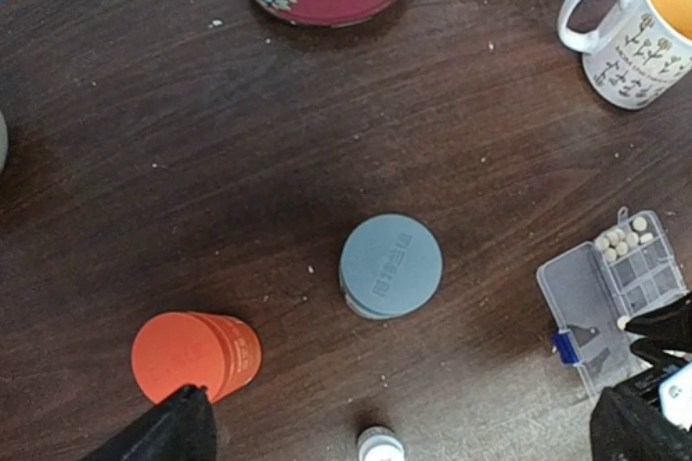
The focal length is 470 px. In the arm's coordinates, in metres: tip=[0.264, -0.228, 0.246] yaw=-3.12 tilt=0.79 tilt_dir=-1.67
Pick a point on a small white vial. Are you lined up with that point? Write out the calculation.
Small white vial: pixel (379, 449)
Spot straight below the gripper: (366, 369)
Error right in the picture ≈ 0.007 m
Error up in the picture ≈ -0.049 m
Picture right, in the arm's axes = (cos(yaw), sin(yaw)) = (cos(-3.12), sin(-3.12)) = (-1.000, -0.022)
Picture up, in the arm's axes = (-sin(yaw), cos(yaw)) = (0.022, -1.000)
Move = error right × picture right + error up × picture up = 0.007 × (-1.000, -0.022) + (-0.049) × (0.022, -1.000) = (-0.008, 0.049) m
New position = tip + move = (0.264, -0.228) + (-0.008, 0.049) = (0.256, -0.179) m
Length of the move = √((-0.008)² + 0.049²) = 0.050 m
Lined up (within 0.02 m)? 0.050 ≥ 0.02, so no
